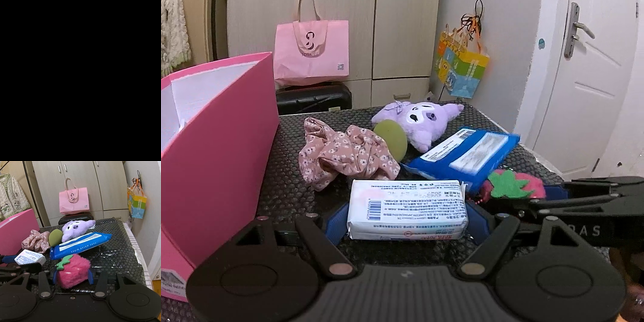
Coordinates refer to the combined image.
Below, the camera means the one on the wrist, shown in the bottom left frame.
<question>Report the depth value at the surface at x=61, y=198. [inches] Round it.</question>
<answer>36 in from the camera.</answer>
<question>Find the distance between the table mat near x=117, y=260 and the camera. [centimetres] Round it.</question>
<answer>About 18 cm from the camera.</answer>
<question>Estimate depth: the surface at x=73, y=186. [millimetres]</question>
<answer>I'd say 904 mm.</answer>
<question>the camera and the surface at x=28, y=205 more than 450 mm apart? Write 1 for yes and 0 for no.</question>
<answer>1</answer>
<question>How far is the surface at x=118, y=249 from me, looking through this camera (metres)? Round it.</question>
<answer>It's roughly 0.20 m from the lens.</answer>
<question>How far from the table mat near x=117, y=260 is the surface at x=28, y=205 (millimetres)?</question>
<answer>About 1267 mm apart.</answer>
